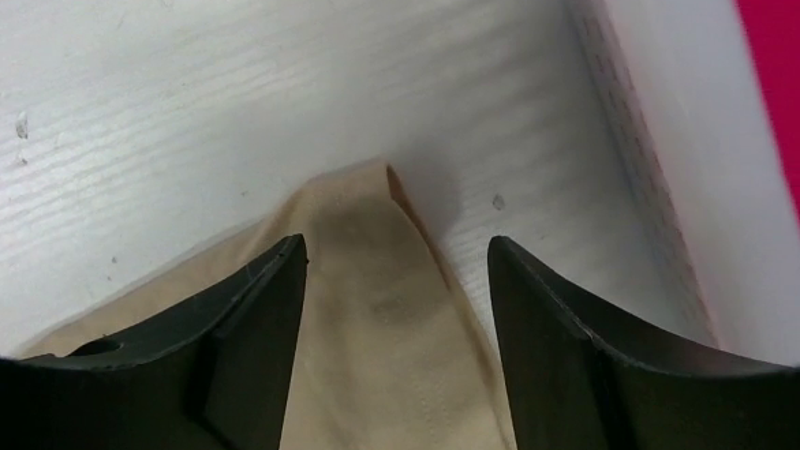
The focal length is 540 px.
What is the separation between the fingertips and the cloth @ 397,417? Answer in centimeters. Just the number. 7.4
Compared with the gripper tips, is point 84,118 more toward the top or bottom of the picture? top
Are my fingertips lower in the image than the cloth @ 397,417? no
